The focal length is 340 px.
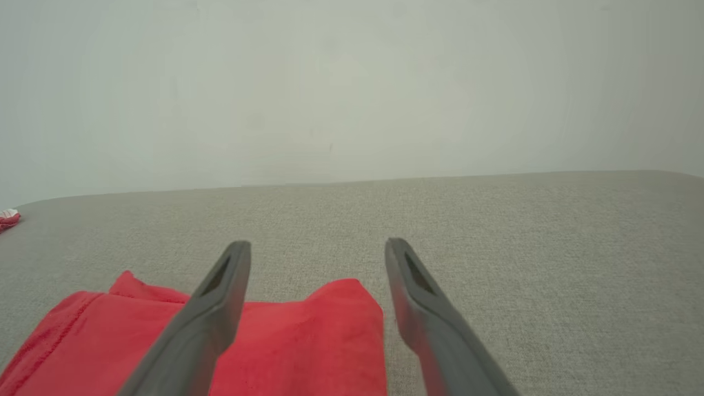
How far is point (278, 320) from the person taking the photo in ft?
0.591

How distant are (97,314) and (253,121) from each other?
1.487 feet

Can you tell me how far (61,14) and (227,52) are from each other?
310mm

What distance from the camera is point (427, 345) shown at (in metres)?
0.074

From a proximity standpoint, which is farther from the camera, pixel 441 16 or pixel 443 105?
pixel 443 105

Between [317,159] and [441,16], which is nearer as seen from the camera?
[441,16]

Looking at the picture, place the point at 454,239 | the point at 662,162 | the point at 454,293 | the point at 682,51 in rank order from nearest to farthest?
the point at 454,293
the point at 454,239
the point at 682,51
the point at 662,162

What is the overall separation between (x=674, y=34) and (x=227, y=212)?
0.614 meters

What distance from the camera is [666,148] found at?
20.67 inches

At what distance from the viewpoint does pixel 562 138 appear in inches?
21.28

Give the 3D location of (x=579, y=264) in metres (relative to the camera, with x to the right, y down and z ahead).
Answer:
(0.167, 0.049, 0.251)

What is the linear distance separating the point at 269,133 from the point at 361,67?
0.189m

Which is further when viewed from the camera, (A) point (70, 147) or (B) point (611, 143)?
(A) point (70, 147)

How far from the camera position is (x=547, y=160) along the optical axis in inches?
21.90

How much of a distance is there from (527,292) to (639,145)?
0.455m

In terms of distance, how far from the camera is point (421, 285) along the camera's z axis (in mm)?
91

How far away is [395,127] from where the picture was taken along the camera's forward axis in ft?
1.868

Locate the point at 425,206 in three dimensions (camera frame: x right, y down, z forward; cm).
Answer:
(7.6, 0.9, 35.2)

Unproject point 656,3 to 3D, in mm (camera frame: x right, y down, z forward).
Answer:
(387, -246, 461)

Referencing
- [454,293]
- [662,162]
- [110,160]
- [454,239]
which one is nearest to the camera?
[454,293]

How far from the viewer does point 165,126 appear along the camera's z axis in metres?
0.621

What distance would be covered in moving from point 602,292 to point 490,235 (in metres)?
0.089

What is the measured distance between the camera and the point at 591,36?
0.486m
